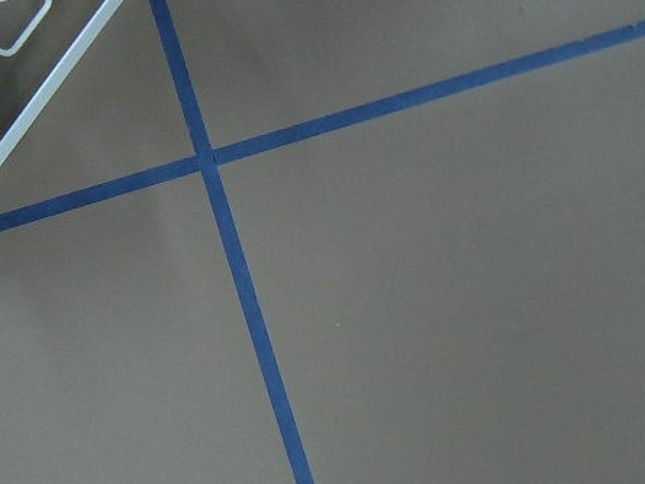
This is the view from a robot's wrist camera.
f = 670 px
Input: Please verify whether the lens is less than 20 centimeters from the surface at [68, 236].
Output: no
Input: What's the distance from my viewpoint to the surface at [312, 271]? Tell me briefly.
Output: Depth: 39.5 centimeters.
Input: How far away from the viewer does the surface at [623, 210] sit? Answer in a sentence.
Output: I'd say 39.4 centimeters.
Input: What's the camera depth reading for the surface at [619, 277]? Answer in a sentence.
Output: The depth is 39.2 centimeters.
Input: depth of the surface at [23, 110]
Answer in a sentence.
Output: The camera is 39.0 centimeters from the surface at [23, 110].
